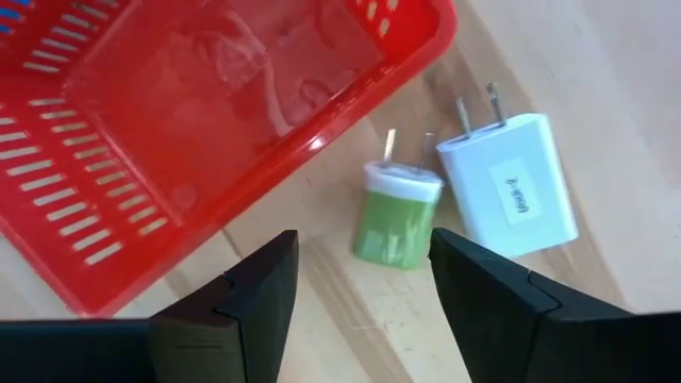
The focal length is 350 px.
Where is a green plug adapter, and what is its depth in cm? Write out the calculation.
Pixel: (399, 219)
Edges: (366, 191), (434, 208)
Apparent size = √((434 − 366)² + (208 − 191)²) = 70 px
True size ≈ 2.7 cm
Distance from the camera = focal length × true size / apparent size = 350 × 2.7 / 70 = 13.5 cm
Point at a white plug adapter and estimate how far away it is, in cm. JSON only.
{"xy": [510, 184], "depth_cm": 12.7}
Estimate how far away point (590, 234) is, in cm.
14.8
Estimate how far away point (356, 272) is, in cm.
16.7
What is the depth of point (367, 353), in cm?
17.8
